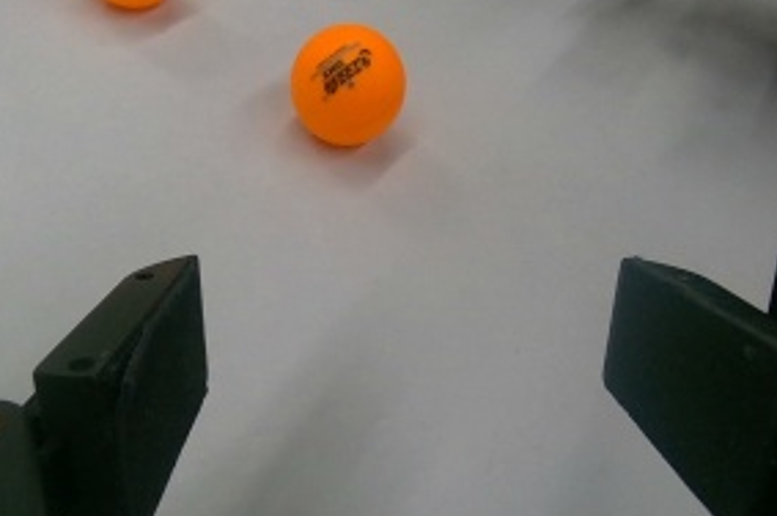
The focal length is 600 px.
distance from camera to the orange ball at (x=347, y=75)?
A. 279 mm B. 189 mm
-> B.
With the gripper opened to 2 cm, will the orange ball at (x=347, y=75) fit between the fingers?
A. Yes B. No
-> B.
